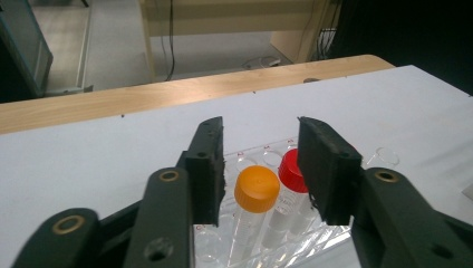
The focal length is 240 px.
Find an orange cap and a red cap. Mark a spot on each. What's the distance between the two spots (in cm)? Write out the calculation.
Orange cap: at (257, 187), depth ≈ 9.6 cm
Red cap: at (291, 178), depth ≈ 9.9 cm
Offset in the image plane ≈ 1.5 cm
Depth offset = 9.9 − 9.6 = 0.3 cm
Total distance = √(offset in the image plane² + depth offset²) = √(1.5² + 0.3²) = 1.5 cm
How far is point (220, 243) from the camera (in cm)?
21.0
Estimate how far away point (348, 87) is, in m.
0.434
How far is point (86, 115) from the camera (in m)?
0.346
